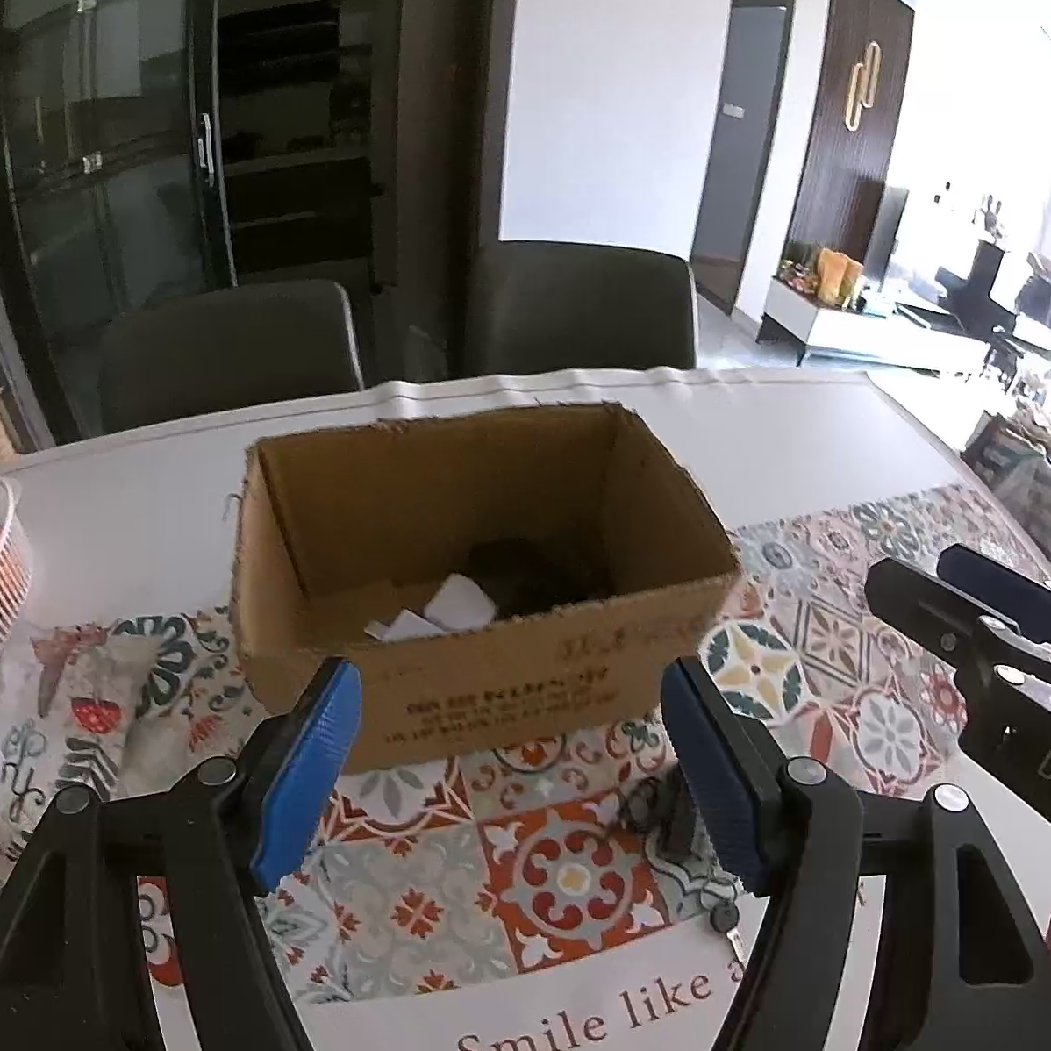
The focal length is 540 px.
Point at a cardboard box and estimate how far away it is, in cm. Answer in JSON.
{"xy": [353, 522], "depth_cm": 34.3}
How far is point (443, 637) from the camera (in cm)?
20.7
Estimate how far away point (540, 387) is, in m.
0.634
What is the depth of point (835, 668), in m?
0.374
